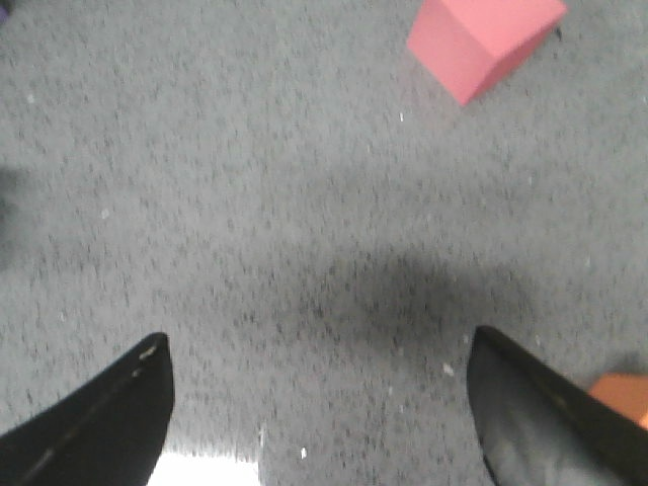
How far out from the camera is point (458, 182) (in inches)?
13.22

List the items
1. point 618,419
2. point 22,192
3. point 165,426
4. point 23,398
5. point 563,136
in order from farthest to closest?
point 563,136, point 22,192, point 23,398, point 165,426, point 618,419

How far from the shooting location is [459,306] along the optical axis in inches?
12.47

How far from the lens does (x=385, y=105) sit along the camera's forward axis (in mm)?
345

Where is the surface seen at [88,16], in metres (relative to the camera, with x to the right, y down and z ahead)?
(-0.158, -0.146, 0.343)

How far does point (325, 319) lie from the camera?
308 millimetres

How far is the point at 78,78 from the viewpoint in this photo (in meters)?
0.33

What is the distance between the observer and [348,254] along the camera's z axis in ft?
1.05

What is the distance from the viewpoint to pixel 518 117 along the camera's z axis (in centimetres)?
35.0

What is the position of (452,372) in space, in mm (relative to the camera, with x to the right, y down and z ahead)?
(80, 86, 307)

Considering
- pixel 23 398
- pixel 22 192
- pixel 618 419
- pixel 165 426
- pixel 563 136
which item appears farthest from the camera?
pixel 563 136

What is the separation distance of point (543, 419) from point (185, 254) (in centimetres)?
25.8

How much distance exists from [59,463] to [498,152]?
32.8 centimetres

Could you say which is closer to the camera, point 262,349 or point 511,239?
point 262,349

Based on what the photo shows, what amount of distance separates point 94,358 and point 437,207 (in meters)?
0.23

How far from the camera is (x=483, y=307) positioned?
1.042 feet

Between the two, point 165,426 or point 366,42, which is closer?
point 165,426

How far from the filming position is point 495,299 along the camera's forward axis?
1.048 feet

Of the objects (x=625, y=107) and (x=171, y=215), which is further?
(x=625, y=107)

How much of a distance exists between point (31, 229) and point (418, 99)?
26.4 centimetres

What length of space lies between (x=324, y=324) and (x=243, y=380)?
5.8 cm

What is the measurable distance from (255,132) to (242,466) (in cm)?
20.5

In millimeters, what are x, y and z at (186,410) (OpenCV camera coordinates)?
(-78, 104, 291)
